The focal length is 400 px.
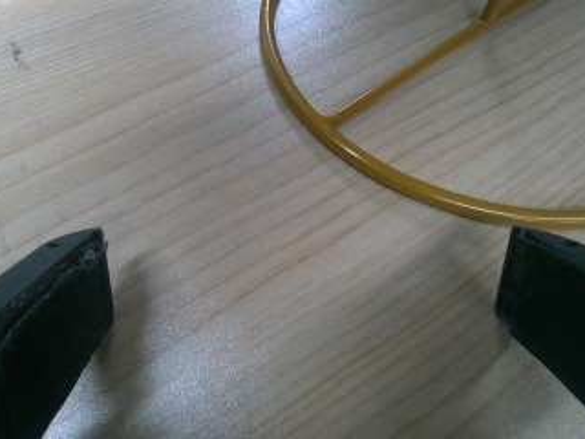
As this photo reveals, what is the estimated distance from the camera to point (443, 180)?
0.150 m

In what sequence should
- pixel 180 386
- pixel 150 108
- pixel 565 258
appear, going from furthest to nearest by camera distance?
pixel 150 108 → pixel 180 386 → pixel 565 258

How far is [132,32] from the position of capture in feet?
0.573

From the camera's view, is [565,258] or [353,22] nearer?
[565,258]

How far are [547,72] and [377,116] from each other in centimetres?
8.0

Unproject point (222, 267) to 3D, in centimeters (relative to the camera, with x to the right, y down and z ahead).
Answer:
(-2.3, 1.6, 13.0)

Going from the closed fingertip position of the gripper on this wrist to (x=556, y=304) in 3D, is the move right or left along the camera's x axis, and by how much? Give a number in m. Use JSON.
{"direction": "right", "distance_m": 0.052}

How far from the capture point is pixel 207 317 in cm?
12.2

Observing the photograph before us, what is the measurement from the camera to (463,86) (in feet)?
0.561

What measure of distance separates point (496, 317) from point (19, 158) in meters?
0.175

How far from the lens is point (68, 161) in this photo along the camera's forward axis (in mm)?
143

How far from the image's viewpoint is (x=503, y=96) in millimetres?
170

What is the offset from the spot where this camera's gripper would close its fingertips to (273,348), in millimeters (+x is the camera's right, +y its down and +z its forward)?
(-7, 31, 6)

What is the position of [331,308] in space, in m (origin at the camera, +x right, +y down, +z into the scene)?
(0.012, 0.028, 0.127)

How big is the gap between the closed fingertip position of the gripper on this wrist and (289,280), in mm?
20

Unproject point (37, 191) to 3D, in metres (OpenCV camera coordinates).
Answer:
(-0.093, -0.010, 0.137)

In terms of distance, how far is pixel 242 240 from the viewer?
0.135m

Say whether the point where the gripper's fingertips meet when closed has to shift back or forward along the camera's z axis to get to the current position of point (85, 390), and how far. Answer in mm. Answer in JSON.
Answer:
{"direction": "back", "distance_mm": 25}

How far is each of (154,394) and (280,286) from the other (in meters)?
0.049

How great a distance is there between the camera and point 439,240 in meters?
0.139

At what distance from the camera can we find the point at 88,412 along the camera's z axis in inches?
3.44

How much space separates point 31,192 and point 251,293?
0.290ft

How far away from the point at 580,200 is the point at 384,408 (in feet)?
0.342

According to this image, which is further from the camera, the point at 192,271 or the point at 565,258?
the point at 192,271

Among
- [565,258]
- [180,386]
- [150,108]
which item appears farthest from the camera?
[150,108]

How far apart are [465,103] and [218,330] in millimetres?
132

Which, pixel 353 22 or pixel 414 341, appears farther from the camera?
pixel 353 22
